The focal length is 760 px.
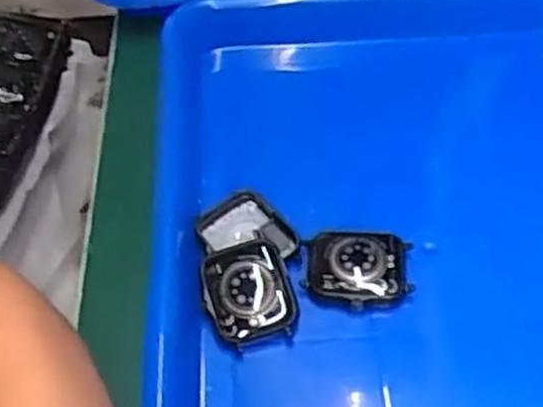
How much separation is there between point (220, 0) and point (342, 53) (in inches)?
3.08

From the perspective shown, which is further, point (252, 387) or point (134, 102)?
point (134, 102)

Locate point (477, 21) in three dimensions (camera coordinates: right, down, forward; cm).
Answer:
(11.7, -10.4, 43.8)

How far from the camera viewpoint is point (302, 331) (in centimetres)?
33.1

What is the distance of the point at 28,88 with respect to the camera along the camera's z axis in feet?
1.925

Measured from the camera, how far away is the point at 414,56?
1.517ft

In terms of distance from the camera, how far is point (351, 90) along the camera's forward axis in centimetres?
50.0

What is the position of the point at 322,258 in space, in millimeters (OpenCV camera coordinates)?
(23, 25, 341)

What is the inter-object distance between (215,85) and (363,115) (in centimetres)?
11.1

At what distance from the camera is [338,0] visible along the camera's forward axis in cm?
43.5

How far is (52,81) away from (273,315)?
356mm

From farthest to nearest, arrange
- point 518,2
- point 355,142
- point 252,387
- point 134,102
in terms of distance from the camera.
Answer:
point 355,142, point 134,102, point 518,2, point 252,387

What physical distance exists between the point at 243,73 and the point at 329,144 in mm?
120

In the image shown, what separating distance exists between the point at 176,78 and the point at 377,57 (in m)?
0.127

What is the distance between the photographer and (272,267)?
33.0cm

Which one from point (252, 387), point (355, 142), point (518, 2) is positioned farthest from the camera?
point (355, 142)

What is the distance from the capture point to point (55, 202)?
593 millimetres

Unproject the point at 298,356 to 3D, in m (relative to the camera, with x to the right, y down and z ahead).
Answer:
(0.011, 0.065, 0.322)

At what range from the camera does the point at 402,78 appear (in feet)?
1.600

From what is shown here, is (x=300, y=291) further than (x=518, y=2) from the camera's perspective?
No

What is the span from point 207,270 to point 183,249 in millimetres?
34

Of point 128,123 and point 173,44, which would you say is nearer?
point 173,44

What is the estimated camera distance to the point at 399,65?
47.4 cm
